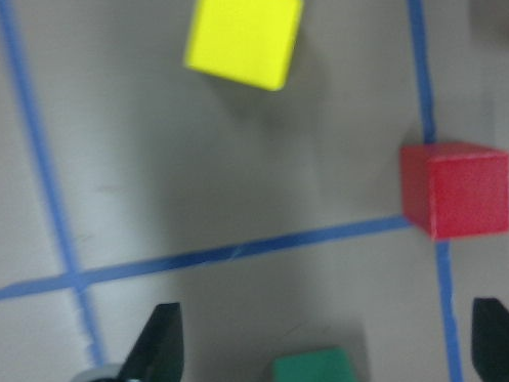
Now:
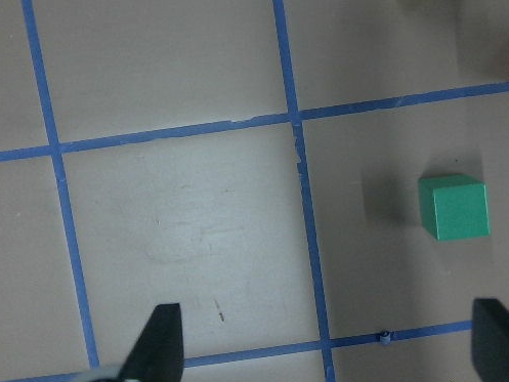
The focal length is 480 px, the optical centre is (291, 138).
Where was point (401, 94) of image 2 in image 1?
[239, 240]
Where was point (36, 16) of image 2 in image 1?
out of view
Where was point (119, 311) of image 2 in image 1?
out of view
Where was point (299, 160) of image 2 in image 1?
[91, 341]
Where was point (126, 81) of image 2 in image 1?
out of view
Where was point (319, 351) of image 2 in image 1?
out of view
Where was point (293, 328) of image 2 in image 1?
out of view
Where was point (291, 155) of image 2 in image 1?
[77, 335]
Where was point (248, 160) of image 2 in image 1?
[10, 346]
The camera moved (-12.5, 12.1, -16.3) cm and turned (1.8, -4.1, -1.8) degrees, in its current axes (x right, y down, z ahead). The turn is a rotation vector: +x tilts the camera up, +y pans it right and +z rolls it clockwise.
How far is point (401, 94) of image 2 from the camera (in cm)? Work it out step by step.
In image 1: (239, 240)
Lens distortion: small
Corrected for the turn = (239, 240) rotated by (-1.8, 4.1, 1.8) degrees = (270, 254)
Disparity in y = 254 - 94 = 160 px
Pixels from centre = 254 - 138 = 116 px
Depth = (focal length * move down - pixels from centre * move ahead) / disparity = (480 * 12.1 - 116 * (-16.3)) / 160 = (5808 - (-1890.8)) / 160 = 7698.8 / 160 = 48.1 cm
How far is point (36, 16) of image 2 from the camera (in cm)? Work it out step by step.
In image 1: out of view, so can't triangulate
Depth ~ 46.9 cm
